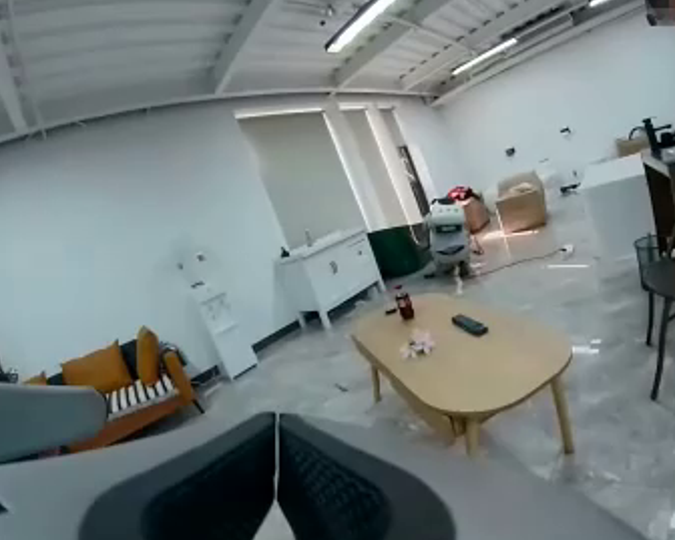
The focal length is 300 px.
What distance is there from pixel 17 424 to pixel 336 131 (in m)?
4.657

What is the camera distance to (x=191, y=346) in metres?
2.544

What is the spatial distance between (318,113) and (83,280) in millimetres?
3723

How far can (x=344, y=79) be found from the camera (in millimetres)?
3843

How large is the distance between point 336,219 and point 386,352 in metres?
3.097

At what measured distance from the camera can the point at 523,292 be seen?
2218mm

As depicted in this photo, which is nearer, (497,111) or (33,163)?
(33,163)

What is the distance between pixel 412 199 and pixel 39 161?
519.6 centimetres

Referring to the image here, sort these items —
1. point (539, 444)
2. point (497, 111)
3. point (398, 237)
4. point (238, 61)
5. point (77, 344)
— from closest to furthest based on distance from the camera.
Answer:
point (539, 444)
point (77, 344)
point (238, 61)
point (398, 237)
point (497, 111)

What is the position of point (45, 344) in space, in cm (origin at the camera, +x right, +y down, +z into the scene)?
(-234.2, 62.5, 174.1)

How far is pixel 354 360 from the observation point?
215.1cm

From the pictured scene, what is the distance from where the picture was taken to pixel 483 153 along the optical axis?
5.662 m

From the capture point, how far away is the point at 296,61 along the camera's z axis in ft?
10.564

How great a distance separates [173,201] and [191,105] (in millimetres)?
1164

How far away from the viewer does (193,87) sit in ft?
8.651

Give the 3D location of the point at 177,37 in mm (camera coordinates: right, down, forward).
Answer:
(-1261, -1990, 1947)

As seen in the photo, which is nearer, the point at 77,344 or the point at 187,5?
the point at 187,5

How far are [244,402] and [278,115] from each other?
3427 mm

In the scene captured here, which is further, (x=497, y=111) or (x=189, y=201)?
(x=497, y=111)

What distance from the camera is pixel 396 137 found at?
204.88 inches

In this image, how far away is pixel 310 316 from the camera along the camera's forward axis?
11.370 ft

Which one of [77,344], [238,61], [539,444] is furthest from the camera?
[238,61]

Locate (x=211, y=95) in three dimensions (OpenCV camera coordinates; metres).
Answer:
(-1.273, -1.876, 2.769)
